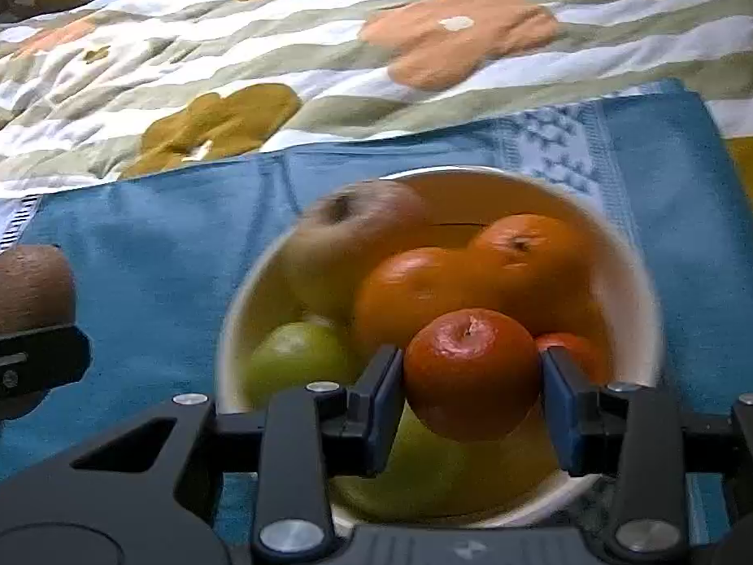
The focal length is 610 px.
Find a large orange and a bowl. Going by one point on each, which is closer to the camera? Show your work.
Large orange: pixel (470, 364), depth ≈ 12.9 cm
Bowl: pixel (470, 199), depth ≈ 33.2 cm
Compare the depths: 12.9 < 33.2
Closer: large orange
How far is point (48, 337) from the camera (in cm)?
13.2
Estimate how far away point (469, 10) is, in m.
0.886
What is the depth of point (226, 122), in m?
0.791
